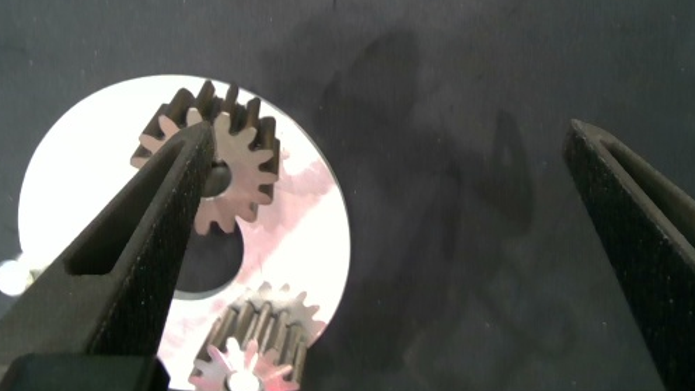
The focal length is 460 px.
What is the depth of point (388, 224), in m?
0.19
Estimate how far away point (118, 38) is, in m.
0.18
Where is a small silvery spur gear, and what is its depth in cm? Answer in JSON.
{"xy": [258, 370], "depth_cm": 16.8}
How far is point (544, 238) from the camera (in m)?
0.19
